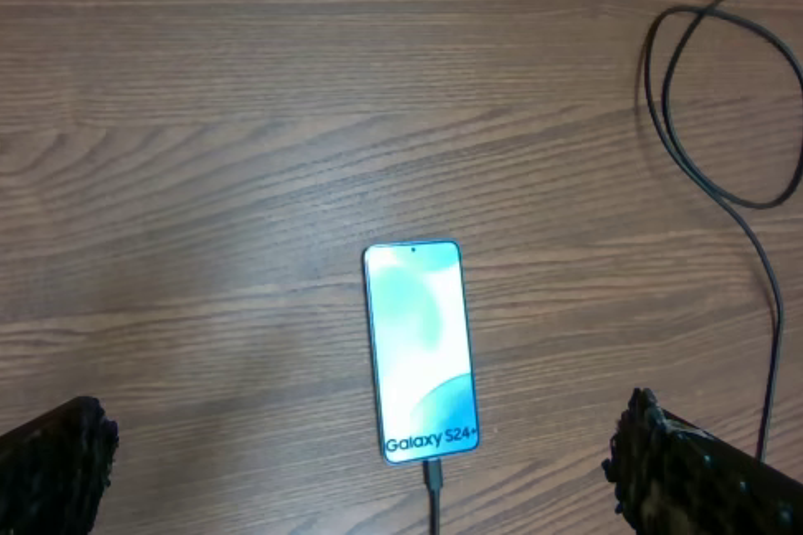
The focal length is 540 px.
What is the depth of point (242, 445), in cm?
36.5
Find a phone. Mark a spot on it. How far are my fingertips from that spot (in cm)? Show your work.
Where the fingertips would meet: at (366, 428), depth ≈ 9.5 cm
Phone: at (415, 296), depth ≈ 39.8 cm
Ahead = object depth − fingertip depth = 39.8 − 9.5 = 30.3 cm
Right of the fingertips ≈ 3.3 cm
Down from the fingertips ≈ 0.9 cm
Total distance = √(ahead² + right² + down²) = √(30.3² + 3.3² + 0.9²) = 30.5 cm
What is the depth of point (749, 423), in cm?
47.2
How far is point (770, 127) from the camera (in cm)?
51.6
